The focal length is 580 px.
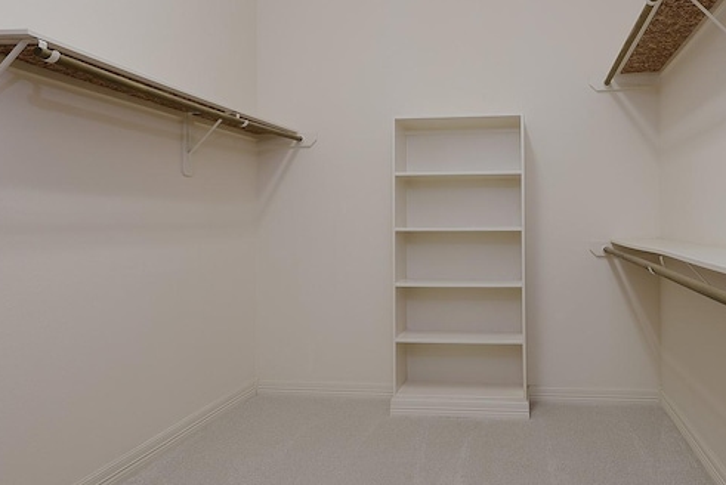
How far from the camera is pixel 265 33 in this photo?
3.60 meters

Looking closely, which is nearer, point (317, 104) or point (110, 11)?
point (110, 11)

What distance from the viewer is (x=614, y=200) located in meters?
3.20

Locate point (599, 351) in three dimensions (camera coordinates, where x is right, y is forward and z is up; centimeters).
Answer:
(133, 323, -61)

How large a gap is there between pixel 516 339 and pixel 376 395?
90 centimetres

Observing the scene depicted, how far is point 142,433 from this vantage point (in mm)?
2450

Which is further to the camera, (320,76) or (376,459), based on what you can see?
(320,76)

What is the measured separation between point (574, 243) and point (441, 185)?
0.82 metres

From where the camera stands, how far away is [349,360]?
137 inches

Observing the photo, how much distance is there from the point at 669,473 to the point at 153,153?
8.05 ft

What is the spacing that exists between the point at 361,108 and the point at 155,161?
53.9 inches

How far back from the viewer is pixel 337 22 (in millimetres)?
3510

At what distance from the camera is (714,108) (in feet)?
7.20

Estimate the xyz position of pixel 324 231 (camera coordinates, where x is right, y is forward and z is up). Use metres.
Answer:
(-0.23, 3.53, 0.07)

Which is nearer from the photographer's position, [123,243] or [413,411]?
[123,243]

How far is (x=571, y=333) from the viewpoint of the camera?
10.7 ft

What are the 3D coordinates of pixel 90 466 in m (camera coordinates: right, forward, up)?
(-0.98, 2.14, -0.80)

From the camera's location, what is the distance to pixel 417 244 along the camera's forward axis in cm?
345

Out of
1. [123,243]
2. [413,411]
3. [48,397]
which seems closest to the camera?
[48,397]

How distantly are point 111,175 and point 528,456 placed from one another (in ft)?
6.69

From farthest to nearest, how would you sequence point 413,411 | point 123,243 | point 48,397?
point 413,411
point 123,243
point 48,397

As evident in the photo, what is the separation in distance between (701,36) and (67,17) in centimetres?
242

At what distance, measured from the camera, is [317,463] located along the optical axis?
2.43 meters
